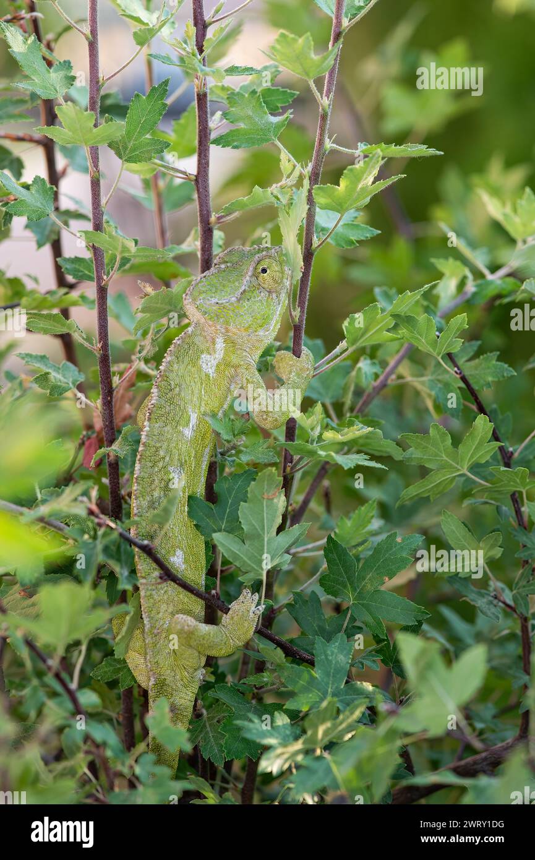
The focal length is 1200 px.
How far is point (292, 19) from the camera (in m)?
0.536
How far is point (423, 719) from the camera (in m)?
0.267
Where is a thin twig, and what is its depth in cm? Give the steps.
Location: (370, 400)
Opposite edges: (291, 522), (470, 284)
Size in pixels = √((470 − 291)² + (522 − 284)²) = 298 px
True size ≈ 10.2 cm
Depth = focal length × true size / size in pixels = 1200 × 10.2 / 298 = 41.1 cm
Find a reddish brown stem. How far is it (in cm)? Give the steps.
Location: (194, 590)
Opposite edges: (89, 513), (313, 664)
Size in pixels = √((313 − 89)² + (664 − 513)²) = 270 px
True size ≈ 7.5 cm
Depth = focal length × true size / size in pixels = 1200 × 7.5 / 270 = 33.3 cm
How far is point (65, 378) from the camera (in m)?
0.363
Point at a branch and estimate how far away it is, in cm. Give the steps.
Location: (521, 523)
Opposite edges: (449, 352), (526, 734)
Size in pixels = √((526 − 449)² + (734 − 352)²) = 390 px
True size ≈ 11.9 cm
Depth = focal length × true size / size in pixels = 1200 × 11.9 / 390 = 36.6 cm
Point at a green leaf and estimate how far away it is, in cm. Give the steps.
Location: (261, 529)
Opposite edges: (248, 580), (274, 469)
Size in pixels = √((274 − 248)² + (580 − 469)²) = 114 px
True size ≈ 3.1 cm
Depth = focal length × true size / size in pixels = 1200 × 3.1 / 114 = 32.6 cm
